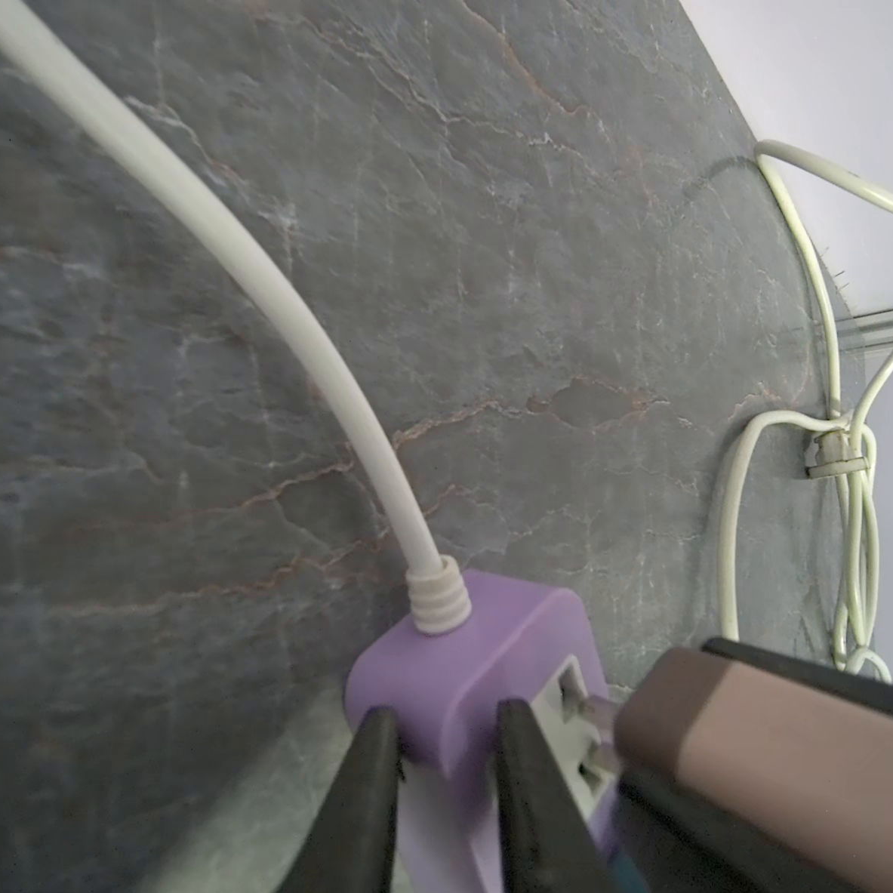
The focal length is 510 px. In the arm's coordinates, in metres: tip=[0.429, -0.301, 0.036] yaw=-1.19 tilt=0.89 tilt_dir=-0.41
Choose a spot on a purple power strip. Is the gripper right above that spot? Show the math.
Purple power strip: at (443, 677)
Spot straight below the gripper: (431, 739)
Gap right in the image ≈ 0.003 m
Gap up in the image ≈ 0.010 m
Image right, in the arm's axes = (cos(yaw), sin(yaw)) = (cos(-1.19), sin(-1.19)) = (0.372, -0.928)
Image up, in the arm's axes = (-sin(yaw), cos(yaw)) = (0.928, 0.372)
Move = gap right × image right + gap up × image up = 0.003 × (0.372, -0.928) + 0.010 × (0.928, 0.372) = (0.010, 0.001) m
Goal = tip + move = (0.429, -0.301) + (0.010, 0.001) = (0.439, -0.300) m
Distance to move = √(0.010² + 0.001²) = 0.010 m
Lined up (within 0.02 m)? 0.010 < 0.02, so yes
